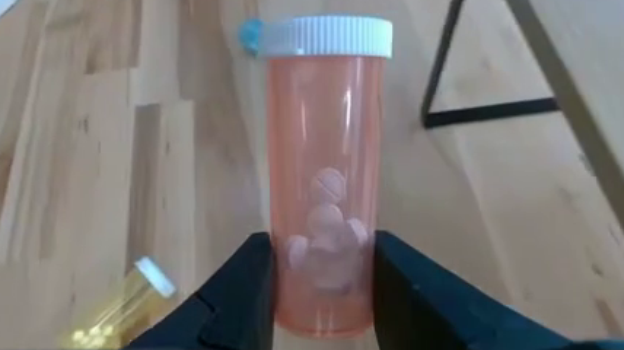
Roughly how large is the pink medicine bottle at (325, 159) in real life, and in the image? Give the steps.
True size ≈ 6.4 cm
Edges: (325, 16), (325, 336)
Size in the image = 336 - 16 = 320 px
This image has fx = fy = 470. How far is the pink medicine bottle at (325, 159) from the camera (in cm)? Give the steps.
Distance from the camera = focal length * true size / size in the image = 470 * 6.4 / 320 = 9.4 cm
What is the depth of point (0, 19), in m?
0.41
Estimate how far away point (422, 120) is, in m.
0.33
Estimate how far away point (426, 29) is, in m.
0.37
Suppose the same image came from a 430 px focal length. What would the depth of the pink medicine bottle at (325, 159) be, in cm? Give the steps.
Distance from the camera = focal length * true size / size in the image = 430 * 6.4 / 320 = 8.6 cm
